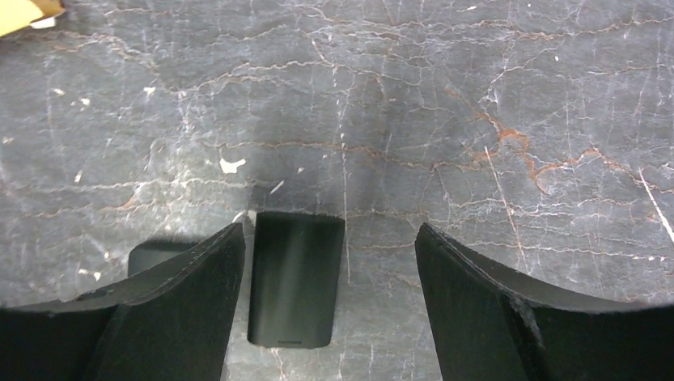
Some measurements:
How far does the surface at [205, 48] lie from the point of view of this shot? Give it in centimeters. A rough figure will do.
Somewhere near 15cm.
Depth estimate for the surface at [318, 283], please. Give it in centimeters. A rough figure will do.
I'd say 16cm.
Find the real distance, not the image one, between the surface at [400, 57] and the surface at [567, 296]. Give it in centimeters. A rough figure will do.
Best guess: 12cm.
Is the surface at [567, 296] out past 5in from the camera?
No
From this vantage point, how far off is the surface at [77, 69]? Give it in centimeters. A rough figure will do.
It's 14cm away.
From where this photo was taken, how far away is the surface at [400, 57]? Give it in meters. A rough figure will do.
Somewhere near 0.16m.
